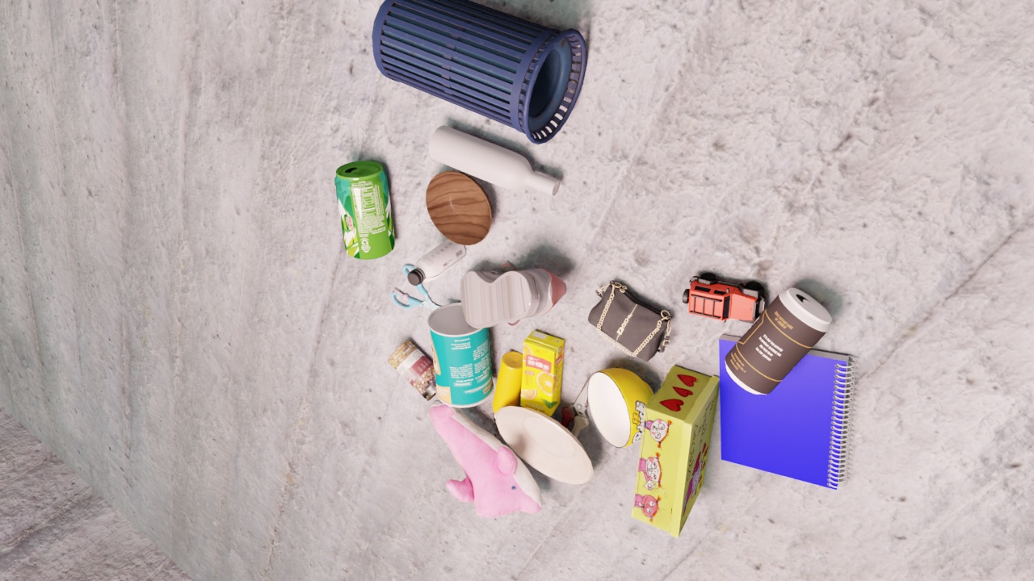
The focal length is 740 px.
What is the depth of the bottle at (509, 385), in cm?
125.5
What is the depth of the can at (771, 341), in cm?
92.1
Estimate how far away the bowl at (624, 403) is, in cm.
110.2
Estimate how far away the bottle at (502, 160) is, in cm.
104.3
